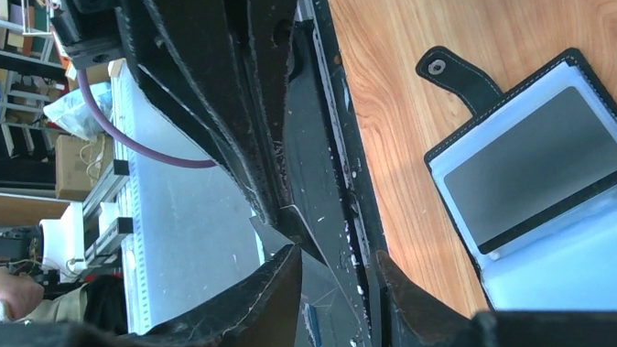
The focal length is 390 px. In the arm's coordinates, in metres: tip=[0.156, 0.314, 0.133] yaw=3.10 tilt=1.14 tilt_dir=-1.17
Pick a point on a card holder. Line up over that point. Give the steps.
Card holder: at (586, 238)
Where the gripper would land: (471, 250)
Gap right in the image ≈ 0.061 m
Gap up in the image ≈ 0.007 m
Image right, in the arm's axes = (cos(yaw), sin(yaw)) = (cos(3.10), sin(3.10)) = (-0.999, 0.042)
Image up, in the arm's axes = (-sin(yaw), cos(yaw)) = (-0.042, -0.999)
Move = gap right × image right + gap up × image up = 0.061 × (-0.999, 0.042) + 0.007 × (-0.042, -0.999) = (-0.061, -0.004) m
Target = tip + move = (0.156, 0.314) + (-0.061, -0.004) = (0.095, 0.310) m
Length of the move = √((-0.061)² + (-0.004)²) = 0.061 m
Lined up to begin with (within 0.02 m)? 0.061 ≥ 0.02, so no
